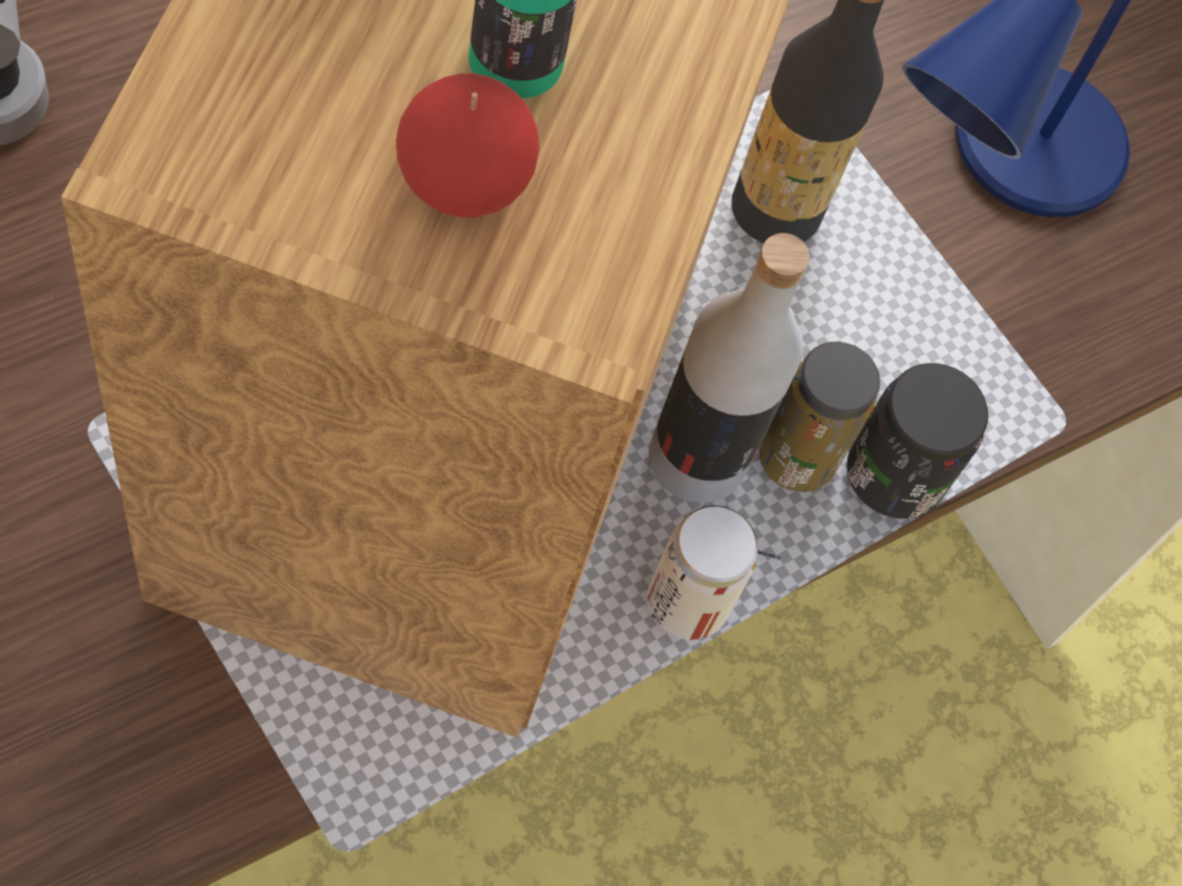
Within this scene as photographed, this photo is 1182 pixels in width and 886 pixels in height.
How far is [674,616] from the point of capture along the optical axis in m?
1.397

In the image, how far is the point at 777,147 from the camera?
1478mm

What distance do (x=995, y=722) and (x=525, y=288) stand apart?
1666 mm

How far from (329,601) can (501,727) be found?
0.585 ft

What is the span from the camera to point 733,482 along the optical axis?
4.801ft

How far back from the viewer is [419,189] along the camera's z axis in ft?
2.980

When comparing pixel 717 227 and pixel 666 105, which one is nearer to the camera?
pixel 666 105

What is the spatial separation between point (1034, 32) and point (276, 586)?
0.583m

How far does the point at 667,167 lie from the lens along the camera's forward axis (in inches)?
38.07

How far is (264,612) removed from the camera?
4.359 ft

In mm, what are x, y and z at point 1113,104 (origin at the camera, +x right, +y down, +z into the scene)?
(447, -289, 1693)

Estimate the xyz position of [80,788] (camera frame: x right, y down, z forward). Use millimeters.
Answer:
(-343, 232, 1330)

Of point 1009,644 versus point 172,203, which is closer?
point 172,203

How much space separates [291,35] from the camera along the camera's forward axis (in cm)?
97.1

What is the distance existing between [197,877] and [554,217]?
1.950 feet

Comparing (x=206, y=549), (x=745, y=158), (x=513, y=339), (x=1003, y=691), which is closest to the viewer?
(x=513, y=339)

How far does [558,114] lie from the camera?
97.2 cm
